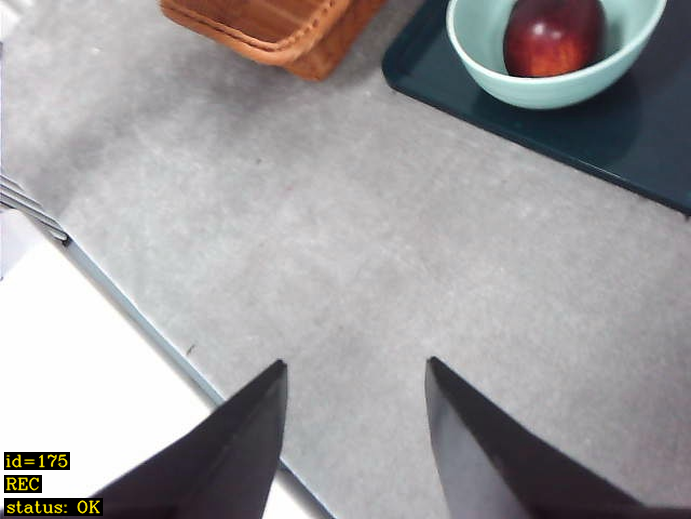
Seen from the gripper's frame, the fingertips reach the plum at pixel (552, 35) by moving four inches right, four inches up and eight inches forward.
